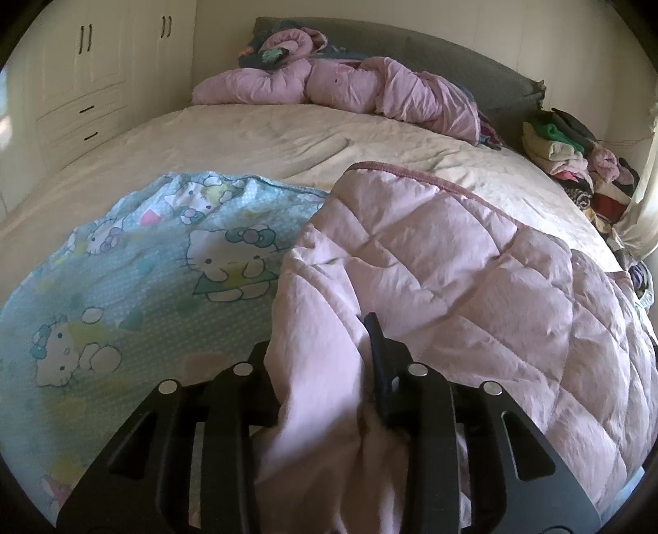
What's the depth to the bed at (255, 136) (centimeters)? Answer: Estimated at 57 centimeters.
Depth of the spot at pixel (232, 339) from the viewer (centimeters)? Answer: Approximately 17 centimeters.
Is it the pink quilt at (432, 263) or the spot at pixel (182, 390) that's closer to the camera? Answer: the spot at pixel (182, 390)
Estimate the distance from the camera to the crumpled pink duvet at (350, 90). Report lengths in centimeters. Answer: The depth is 90 centimeters.
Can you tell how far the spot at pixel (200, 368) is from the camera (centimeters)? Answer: Roughly 15 centimeters from the viewpoint.
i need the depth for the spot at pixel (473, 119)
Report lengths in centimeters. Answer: About 80 centimeters.
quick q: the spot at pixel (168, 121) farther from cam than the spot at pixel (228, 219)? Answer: yep
